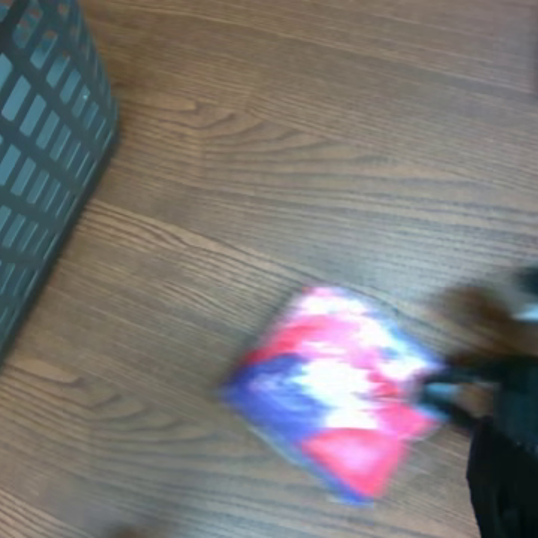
Determine how far the end effector tips are from the snack bag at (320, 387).

28.6 cm

